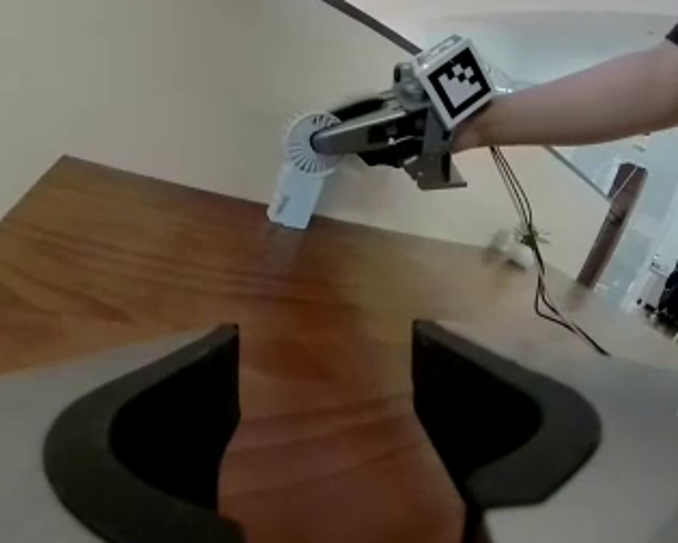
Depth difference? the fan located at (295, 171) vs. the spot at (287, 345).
12.1 centimetres
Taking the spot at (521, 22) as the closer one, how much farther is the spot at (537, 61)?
113.1 centimetres
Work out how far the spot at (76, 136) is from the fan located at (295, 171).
23.8 centimetres
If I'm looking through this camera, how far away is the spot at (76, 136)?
26.0 centimetres
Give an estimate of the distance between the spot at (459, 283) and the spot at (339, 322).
23.2 centimetres
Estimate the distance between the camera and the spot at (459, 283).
42.1 centimetres
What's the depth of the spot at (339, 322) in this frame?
25.1 centimetres
